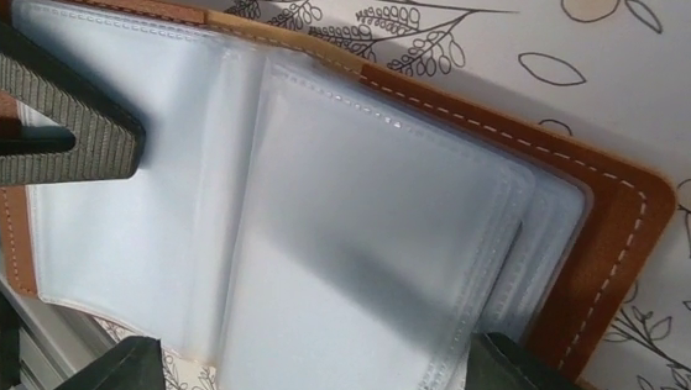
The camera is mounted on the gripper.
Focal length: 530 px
**Question:** i need the depth for the spot at (612, 164)
A) 55 mm B) 87 mm C) 35 mm
**Answer:** B

**Question:** depth from camera for the spot at (9, 191)
A) 144 mm B) 230 mm C) 369 mm D) 590 mm
**Answer:** A

**Question:** What's the 3D distance the spot at (612, 164) to the spot at (9, 191)?
A) 149 mm B) 37 mm C) 75 mm
**Answer:** A

**Question:** Find how much deeper the spot at (30, 120) is than the spot at (329, 88) in this image.
A) 12 mm B) 24 mm
**Answer:** B

**Question:** distance camera the spot at (628, 341)
A) 163 mm B) 55 mm C) 94 mm
**Answer:** C

**Question:** Estimate the camera's range to the spot at (532, 360).
A) 82 mm B) 51 mm
**Answer:** A

**Question:** What's the camera's distance to the spot at (213, 353)?
A) 254 mm B) 149 mm C) 88 mm
**Answer:** B

